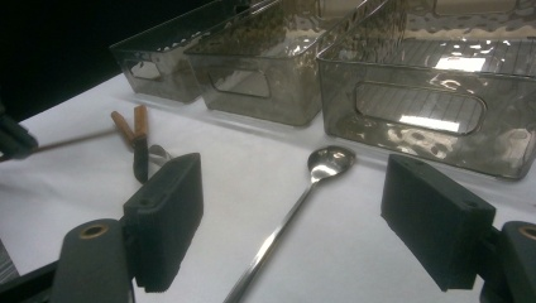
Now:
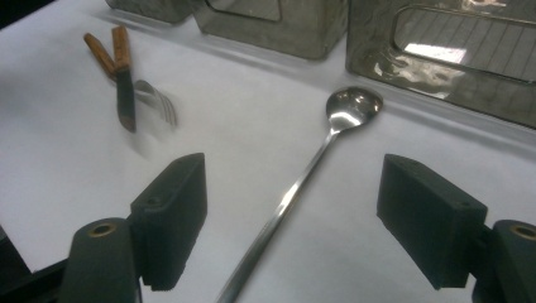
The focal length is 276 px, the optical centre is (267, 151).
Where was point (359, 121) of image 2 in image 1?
[336, 172]
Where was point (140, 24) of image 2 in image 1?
[158, 104]
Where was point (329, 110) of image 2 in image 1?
[310, 164]
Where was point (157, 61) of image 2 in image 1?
[170, 131]
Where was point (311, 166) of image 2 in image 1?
[295, 209]
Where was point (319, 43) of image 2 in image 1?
[302, 113]
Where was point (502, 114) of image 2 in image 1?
[451, 161]
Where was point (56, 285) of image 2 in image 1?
on the gripper
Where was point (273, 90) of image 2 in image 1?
[265, 150]
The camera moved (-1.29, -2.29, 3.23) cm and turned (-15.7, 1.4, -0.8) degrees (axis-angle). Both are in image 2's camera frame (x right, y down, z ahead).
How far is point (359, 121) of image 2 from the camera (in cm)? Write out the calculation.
Same point in image 1: (336, 172)
Lens distortion: small
Without the rotation = (336, 172) rotated by (15.7, -1.4, 0.8) degrees = (330, 97)
Disparity in x = 330 - 359 = -29 px
Pixels from centre = 330 - 267 = 63 px
Depth = (focal length · move right - pixels from centre · move ahead) / disparity = (276 · (-1.29) - 63 · 3.23) / (-29) = (-356.04 - 203.49) / (-29) = -559.53 / (-29) = 19.3 cm
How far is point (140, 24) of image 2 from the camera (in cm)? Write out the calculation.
Same point in image 1: (158, 104)
Lens distortion: small
Without the rotation = (158, 104) rotated by (15.7, -1.4, 0.8) degrees = (141, 17)
Disparity in y = 17 - 24 = -7 px, too small to triangulate
Depth ≈ 33.6 cm
